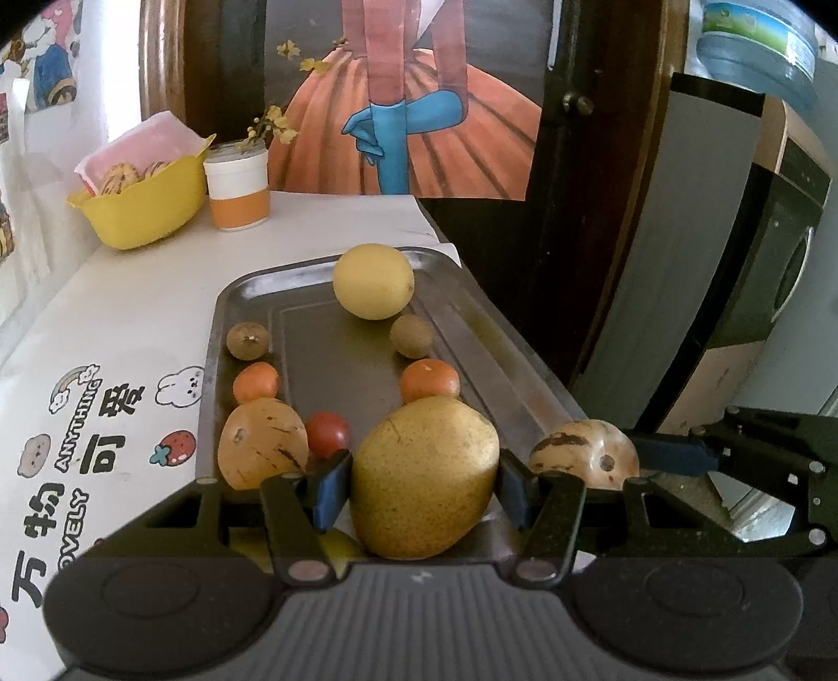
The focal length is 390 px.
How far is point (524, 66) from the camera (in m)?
0.640
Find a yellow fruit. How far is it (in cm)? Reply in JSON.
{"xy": [373, 281], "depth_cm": 25.7}
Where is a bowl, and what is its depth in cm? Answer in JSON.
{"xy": [144, 207], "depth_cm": 33.6}
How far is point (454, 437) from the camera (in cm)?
12.6
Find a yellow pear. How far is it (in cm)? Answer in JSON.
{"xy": [425, 474], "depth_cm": 12.0}
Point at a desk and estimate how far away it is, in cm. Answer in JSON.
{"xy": [126, 315], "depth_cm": 28.2}
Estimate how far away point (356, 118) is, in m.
0.663
